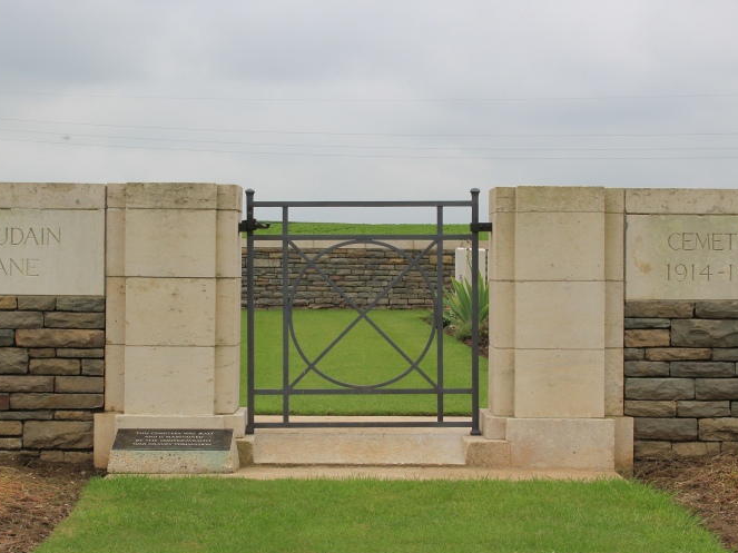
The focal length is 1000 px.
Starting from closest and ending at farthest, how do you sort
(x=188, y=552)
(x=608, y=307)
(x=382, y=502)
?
(x=188, y=552) < (x=382, y=502) < (x=608, y=307)

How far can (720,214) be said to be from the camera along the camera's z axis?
7.16m

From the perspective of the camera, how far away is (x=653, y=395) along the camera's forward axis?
7.13 metres

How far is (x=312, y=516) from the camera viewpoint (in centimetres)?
568

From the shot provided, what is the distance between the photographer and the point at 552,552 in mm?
5081

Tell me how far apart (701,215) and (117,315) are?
4.21 m

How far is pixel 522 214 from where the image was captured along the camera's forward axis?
23.0 ft

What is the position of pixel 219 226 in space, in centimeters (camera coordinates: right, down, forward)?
(-105, -35, 699)

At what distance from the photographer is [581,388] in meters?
7.01

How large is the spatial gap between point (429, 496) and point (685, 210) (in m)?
2.82

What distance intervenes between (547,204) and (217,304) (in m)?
2.41

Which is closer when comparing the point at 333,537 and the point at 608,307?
the point at 333,537

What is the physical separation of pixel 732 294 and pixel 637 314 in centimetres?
71

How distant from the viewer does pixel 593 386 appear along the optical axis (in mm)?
7011

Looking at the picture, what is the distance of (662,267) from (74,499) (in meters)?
4.32

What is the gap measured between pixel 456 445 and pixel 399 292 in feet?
52.0

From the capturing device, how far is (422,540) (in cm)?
527

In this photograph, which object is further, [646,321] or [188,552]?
[646,321]

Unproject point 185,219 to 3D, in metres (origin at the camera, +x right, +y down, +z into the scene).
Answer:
(-1.27, -0.39, 6.91)

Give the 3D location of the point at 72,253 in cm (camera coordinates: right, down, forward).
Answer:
(-209, -16, 703)

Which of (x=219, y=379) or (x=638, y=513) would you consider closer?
(x=638, y=513)

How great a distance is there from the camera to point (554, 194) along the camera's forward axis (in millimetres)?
7010

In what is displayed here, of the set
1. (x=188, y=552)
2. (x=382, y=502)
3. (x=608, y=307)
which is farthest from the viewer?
(x=608, y=307)
